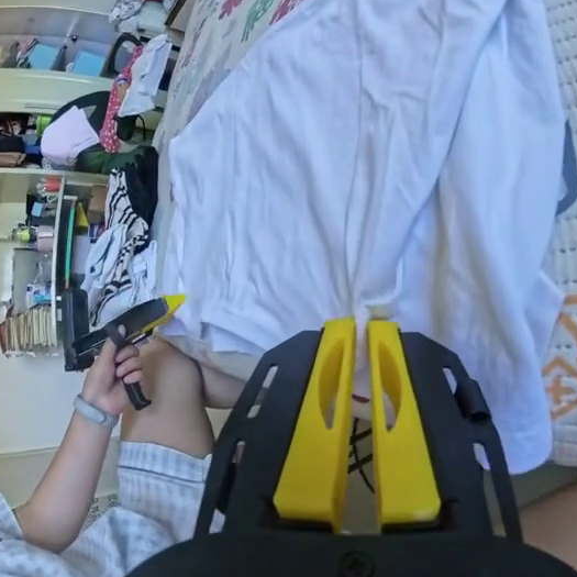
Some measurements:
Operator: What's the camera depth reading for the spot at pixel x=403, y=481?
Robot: Estimated at 5.5 centimetres.
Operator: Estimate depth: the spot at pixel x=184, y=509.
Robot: Looks like 30.3 centimetres.
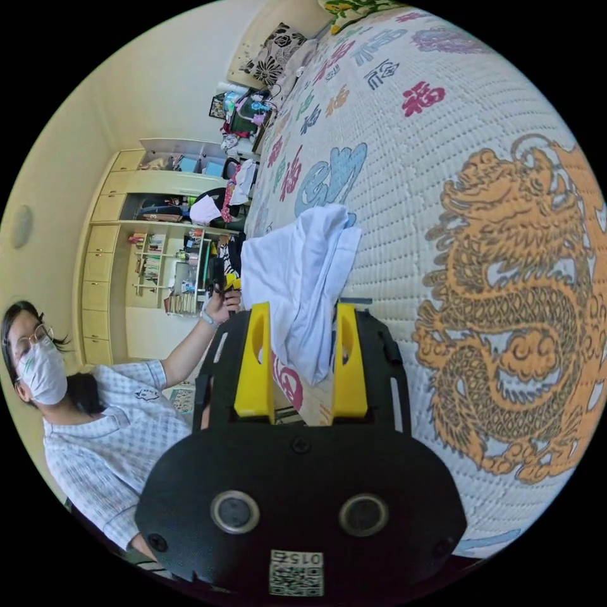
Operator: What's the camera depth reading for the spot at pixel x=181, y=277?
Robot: Estimated at 216.6 centimetres.
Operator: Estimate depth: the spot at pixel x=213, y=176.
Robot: Looks like 185.6 centimetres.
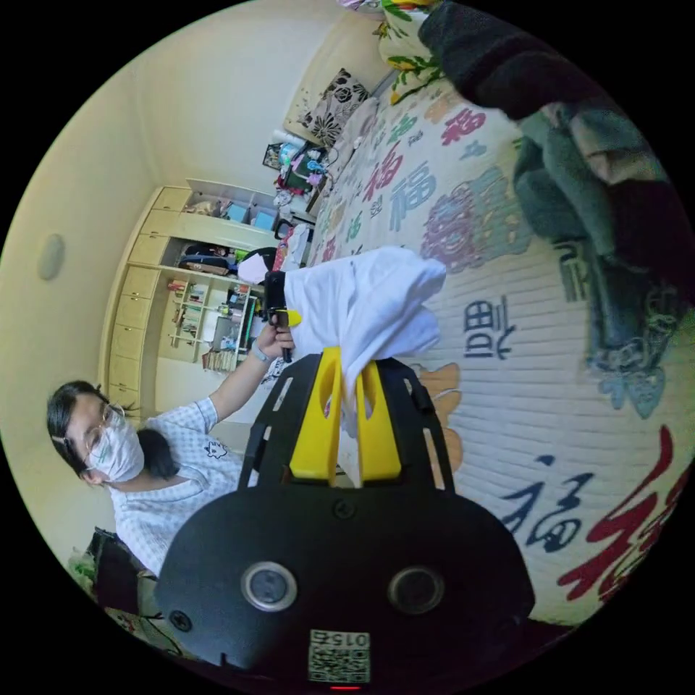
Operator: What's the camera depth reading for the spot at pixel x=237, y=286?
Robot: Estimated at 231.4 centimetres.
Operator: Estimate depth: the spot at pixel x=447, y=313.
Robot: Looks like 22.7 centimetres.
